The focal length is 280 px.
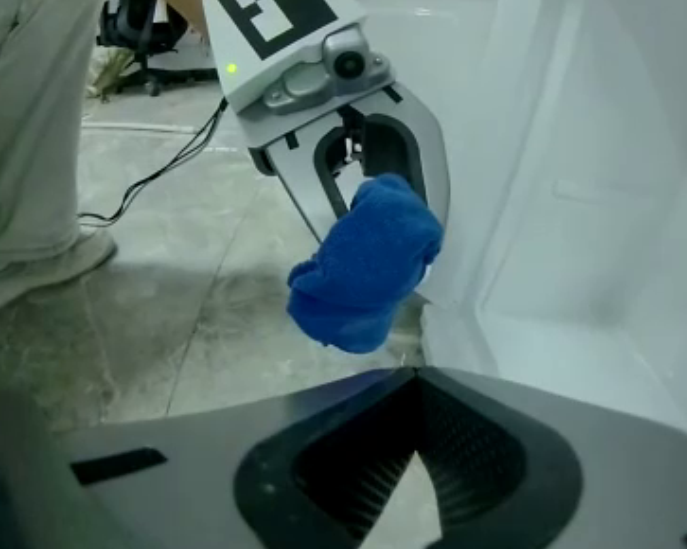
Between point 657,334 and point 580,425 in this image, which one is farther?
point 657,334

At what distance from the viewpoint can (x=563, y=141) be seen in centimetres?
15.4

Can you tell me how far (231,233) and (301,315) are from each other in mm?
379

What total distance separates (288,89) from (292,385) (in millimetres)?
262

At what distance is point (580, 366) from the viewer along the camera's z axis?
0.204 metres

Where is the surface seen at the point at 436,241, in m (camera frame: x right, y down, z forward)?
(0.045, -0.016, 0.133)

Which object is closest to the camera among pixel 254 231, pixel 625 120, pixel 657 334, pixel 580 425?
pixel 580 425

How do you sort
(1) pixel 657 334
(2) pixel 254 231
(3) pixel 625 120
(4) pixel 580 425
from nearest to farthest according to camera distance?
(4) pixel 580 425 → (3) pixel 625 120 → (1) pixel 657 334 → (2) pixel 254 231

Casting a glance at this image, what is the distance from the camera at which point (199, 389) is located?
11.26 inches

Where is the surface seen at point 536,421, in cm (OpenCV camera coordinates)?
(4.9, 4.1, 6.2)

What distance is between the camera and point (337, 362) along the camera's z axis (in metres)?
0.313

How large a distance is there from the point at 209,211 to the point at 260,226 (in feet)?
0.393

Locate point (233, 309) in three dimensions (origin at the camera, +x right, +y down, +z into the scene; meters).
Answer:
(-0.137, 0.045, 0.362)

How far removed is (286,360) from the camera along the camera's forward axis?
1.031ft

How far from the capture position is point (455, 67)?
0.662ft

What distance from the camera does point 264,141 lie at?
0.161 metres

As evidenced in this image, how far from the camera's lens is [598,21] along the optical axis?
0.091 m

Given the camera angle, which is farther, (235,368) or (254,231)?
(254,231)

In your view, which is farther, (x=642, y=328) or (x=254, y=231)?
(x=254, y=231)

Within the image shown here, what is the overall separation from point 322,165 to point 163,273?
35.0 centimetres

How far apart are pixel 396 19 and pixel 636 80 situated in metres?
0.230

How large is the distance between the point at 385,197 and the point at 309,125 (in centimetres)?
7.2

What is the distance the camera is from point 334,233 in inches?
5.27
